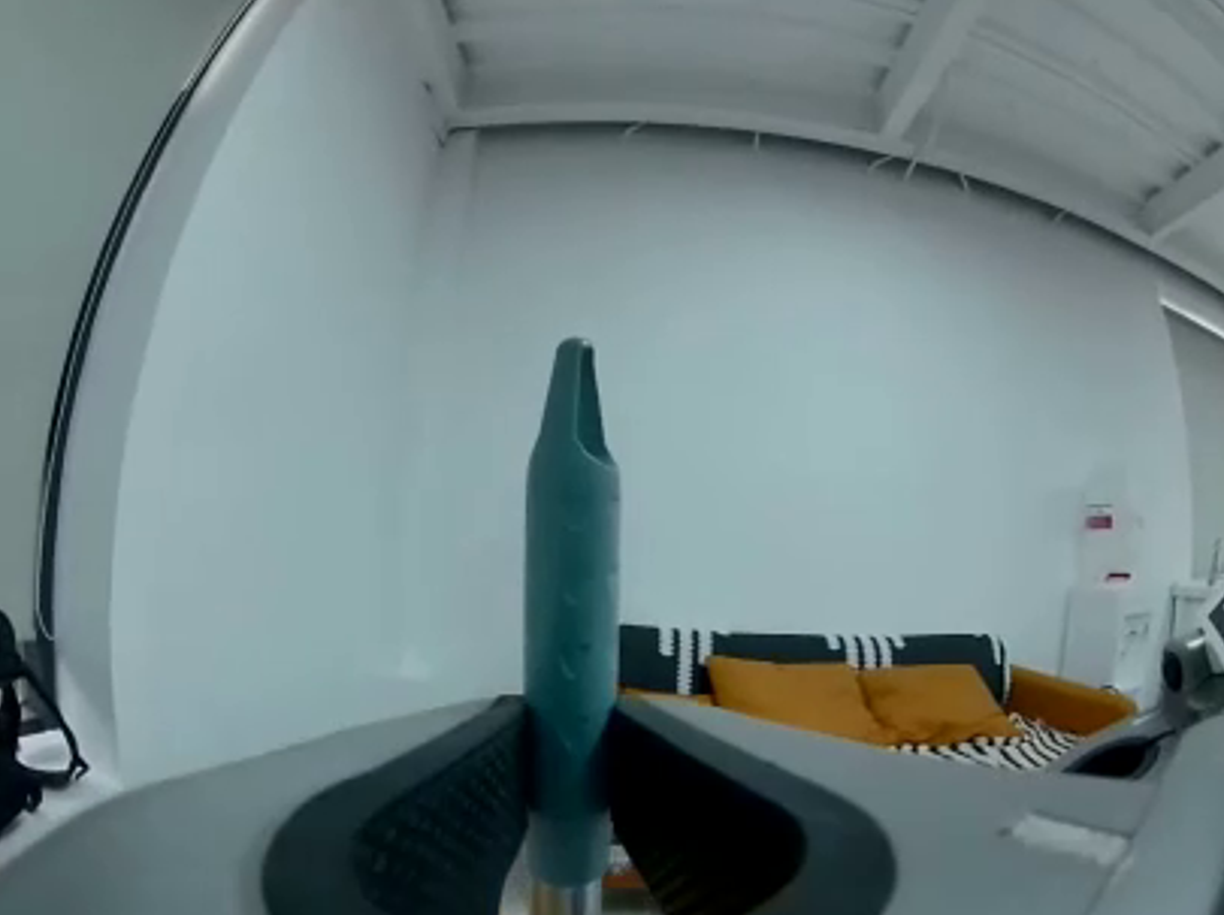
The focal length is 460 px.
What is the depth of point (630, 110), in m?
1.585
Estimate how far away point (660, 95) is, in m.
1.547
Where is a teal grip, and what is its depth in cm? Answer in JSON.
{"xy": [569, 481], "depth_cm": 9.2}
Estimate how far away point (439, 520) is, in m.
1.624
